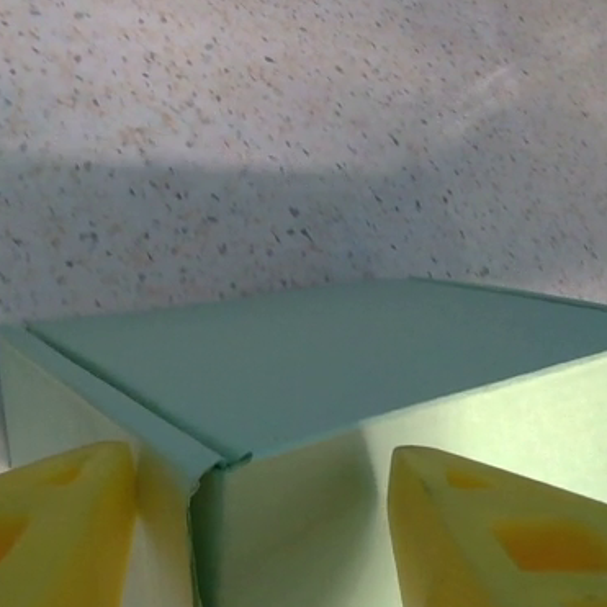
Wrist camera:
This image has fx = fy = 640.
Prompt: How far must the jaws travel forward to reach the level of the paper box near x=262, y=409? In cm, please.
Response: 1.2cm in the pointing direction.

